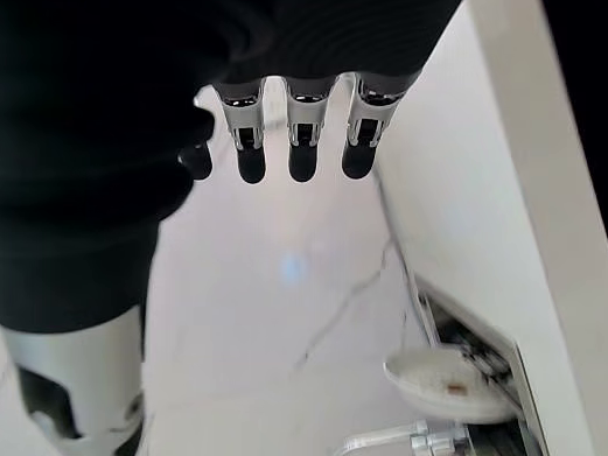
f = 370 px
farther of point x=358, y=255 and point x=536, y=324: point x=358, y=255
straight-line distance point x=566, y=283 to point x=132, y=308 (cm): 29.1
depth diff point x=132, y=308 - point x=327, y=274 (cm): -70.2
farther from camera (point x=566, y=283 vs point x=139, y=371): point x=566, y=283
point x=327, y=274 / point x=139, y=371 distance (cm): 70.1
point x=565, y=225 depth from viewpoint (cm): 26.3
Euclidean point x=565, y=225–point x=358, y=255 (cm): 50.8
